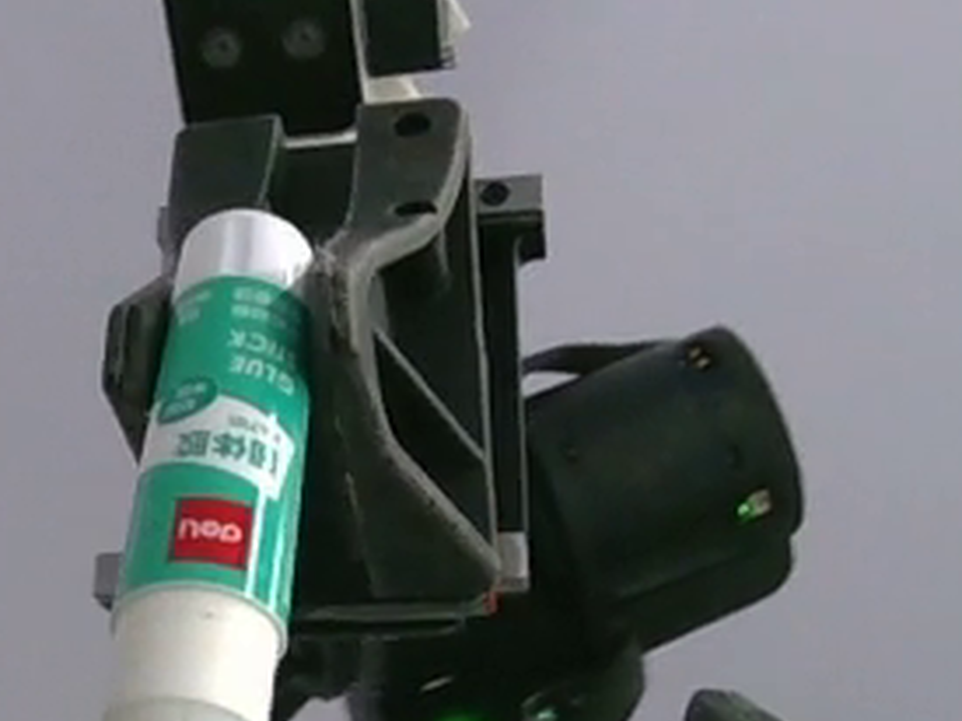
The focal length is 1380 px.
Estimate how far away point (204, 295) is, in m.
0.174
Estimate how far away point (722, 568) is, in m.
0.342
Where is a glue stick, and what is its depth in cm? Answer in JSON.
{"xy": [208, 572], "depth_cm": 14.9}
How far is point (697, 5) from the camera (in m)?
0.698
